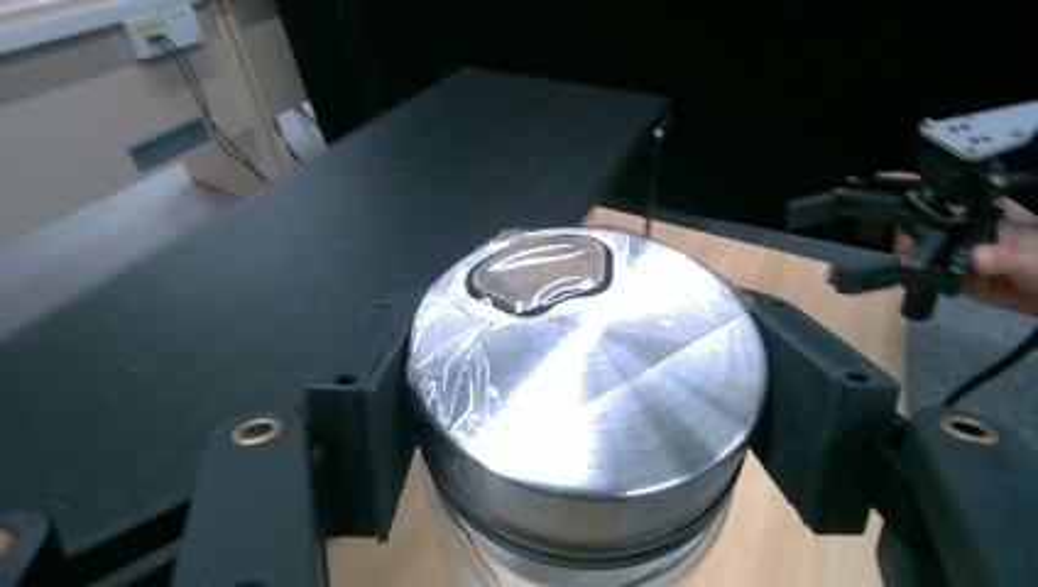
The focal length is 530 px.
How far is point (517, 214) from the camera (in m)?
0.286
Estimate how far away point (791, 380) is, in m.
0.080
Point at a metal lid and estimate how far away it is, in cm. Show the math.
Position in the image: (586, 363)
Edges: (409, 370), (754, 417)
Size in pixels = √((754 - 409)² + (417 - 370)²) = 348 px
True size ≈ 5.0 cm
Depth = focal length × true size / size in pixels = 530 × 5.0 / 348 = 7.6 cm
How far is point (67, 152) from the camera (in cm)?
133.5
